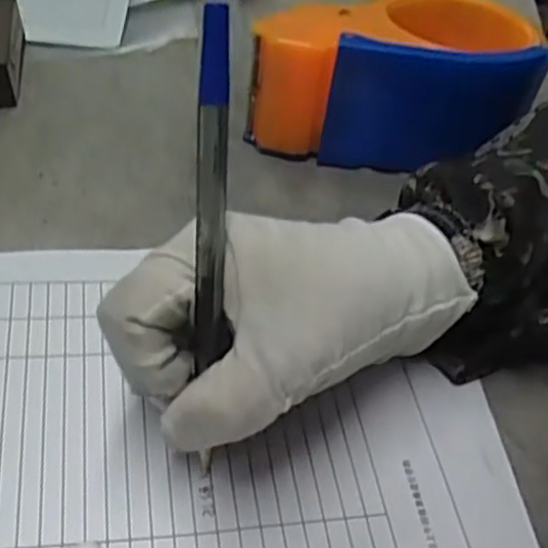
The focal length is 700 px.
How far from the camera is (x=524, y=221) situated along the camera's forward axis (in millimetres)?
251

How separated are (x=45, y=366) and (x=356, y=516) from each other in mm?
127

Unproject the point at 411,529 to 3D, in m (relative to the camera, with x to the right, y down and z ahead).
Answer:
(0.045, 0.085, 0.225)

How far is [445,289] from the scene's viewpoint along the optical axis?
0.238 metres

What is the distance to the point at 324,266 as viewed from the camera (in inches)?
8.59

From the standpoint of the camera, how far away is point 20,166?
13.53 inches

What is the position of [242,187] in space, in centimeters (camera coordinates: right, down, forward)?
(-1.6, -3.9, 34.5)

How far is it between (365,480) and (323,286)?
0.073m

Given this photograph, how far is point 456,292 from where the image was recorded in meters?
0.241

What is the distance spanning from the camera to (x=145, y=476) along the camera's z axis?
230mm

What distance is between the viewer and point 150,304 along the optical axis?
8.03 inches

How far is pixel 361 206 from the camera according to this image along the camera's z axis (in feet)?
1.139

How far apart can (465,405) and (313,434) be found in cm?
6.1

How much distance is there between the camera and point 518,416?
264 mm

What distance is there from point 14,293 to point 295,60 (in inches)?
6.36

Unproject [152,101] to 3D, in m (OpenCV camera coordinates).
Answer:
(-0.066, -0.089, 0.387)

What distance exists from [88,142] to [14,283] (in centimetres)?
10.0

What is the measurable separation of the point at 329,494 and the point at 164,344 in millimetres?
78
